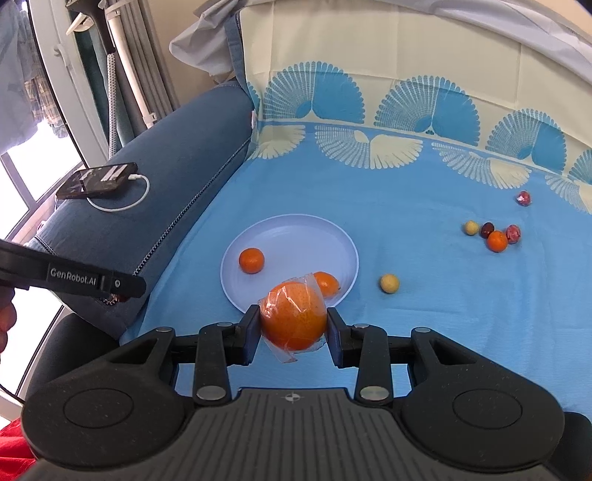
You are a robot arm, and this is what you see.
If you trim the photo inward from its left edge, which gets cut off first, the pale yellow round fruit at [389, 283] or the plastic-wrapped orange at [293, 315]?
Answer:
the plastic-wrapped orange
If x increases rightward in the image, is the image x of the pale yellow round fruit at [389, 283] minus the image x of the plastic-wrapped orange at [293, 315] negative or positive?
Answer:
positive
